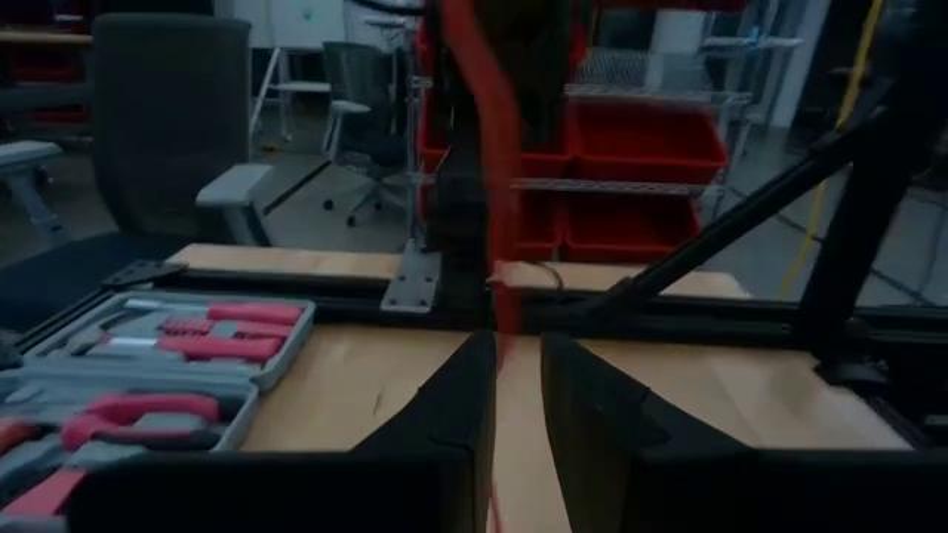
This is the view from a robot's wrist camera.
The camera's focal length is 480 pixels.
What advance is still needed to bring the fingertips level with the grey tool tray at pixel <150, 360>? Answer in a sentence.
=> Along where the gripper points, the separation between its tips and the grey tool tray at pixel <150, 360> is 24.6 cm.
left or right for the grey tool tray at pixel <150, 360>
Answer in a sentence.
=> With respect to the fingers, the grey tool tray at pixel <150, 360> is located on the left.
